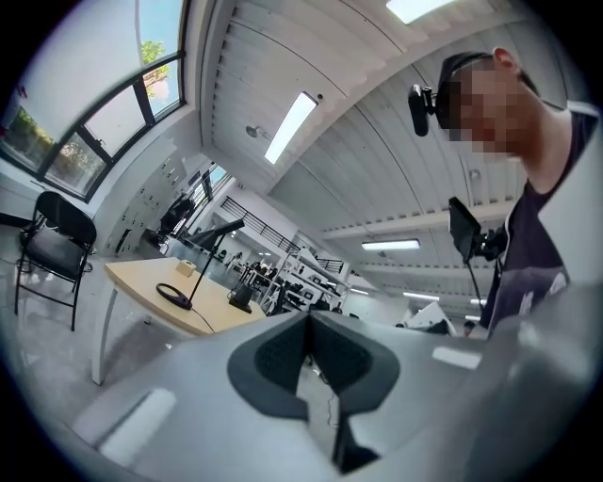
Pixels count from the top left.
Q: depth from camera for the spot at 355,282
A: About 4.99 m
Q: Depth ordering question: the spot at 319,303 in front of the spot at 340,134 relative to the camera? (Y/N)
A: N
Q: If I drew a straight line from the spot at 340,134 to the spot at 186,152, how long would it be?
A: About 2.94 m
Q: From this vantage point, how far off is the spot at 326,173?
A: About 2.17 m
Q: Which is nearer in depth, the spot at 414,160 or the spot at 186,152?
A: The spot at 414,160
